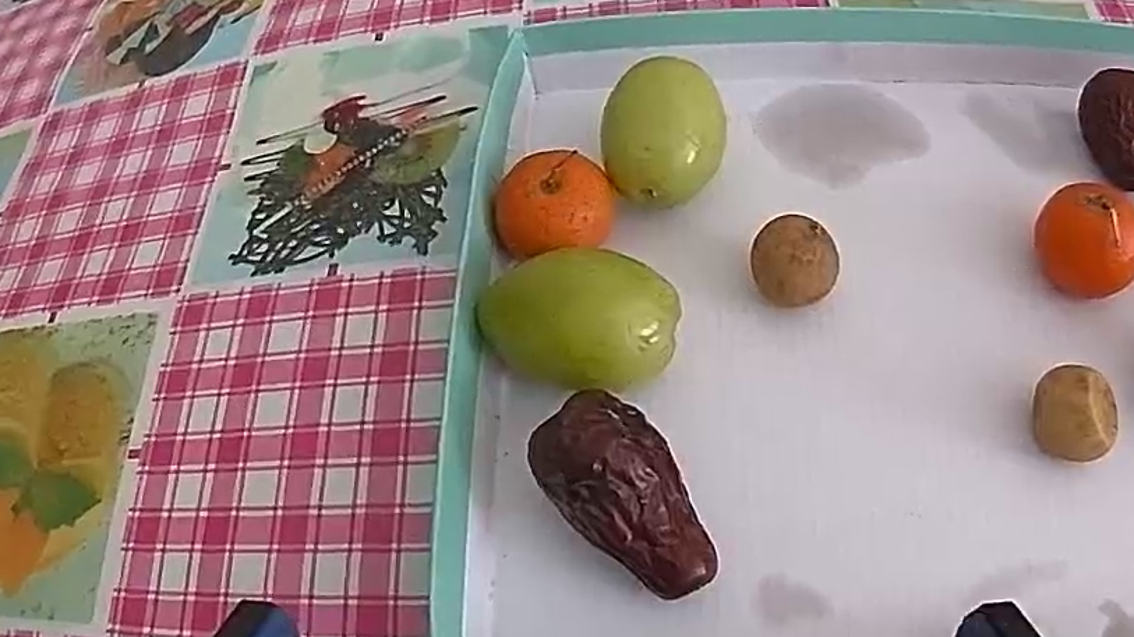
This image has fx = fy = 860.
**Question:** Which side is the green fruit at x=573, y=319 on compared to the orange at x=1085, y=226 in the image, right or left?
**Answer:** left

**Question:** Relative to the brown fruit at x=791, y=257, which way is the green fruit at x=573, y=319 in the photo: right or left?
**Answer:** left

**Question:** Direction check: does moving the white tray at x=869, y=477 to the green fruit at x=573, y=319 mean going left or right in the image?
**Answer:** left

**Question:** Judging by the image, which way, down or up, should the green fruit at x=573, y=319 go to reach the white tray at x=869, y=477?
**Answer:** down

